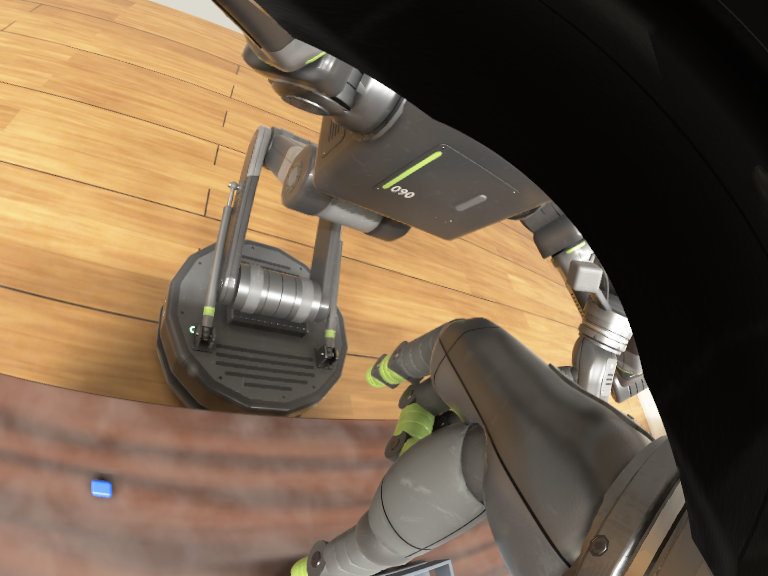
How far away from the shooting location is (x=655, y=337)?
0.053ft

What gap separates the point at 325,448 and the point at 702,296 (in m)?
0.363

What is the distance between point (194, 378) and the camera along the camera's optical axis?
2.557 ft

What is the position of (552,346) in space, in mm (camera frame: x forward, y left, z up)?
(2529, -1184, -411)

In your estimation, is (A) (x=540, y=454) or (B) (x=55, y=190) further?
(B) (x=55, y=190)

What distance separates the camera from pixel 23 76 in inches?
39.89

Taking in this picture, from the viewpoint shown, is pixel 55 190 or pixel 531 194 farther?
pixel 55 190

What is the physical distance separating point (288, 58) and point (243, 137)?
5.544 feet

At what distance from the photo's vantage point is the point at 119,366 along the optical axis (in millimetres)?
866

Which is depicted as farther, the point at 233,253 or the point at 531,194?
the point at 233,253

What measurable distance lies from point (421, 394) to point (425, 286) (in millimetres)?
1795

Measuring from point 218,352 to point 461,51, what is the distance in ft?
2.999

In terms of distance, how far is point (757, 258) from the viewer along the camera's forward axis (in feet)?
0.068

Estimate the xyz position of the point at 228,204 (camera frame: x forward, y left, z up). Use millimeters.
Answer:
(888, 383, 206)

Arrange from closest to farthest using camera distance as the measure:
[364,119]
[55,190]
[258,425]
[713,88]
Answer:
[713,88]
[258,425]
[364,119]
[55,190]

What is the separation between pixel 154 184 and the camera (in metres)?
1.252

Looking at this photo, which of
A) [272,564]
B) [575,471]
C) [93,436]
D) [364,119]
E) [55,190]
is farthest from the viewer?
[55,190]

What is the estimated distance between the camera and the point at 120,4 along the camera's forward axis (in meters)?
1.713

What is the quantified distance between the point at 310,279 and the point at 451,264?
1.341 meters

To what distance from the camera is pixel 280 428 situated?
0.325 metres

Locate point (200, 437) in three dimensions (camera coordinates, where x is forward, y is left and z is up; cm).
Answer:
(27.5, 14.9, -12.1)

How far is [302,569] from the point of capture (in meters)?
0.124

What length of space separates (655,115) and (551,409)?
0.234 feet
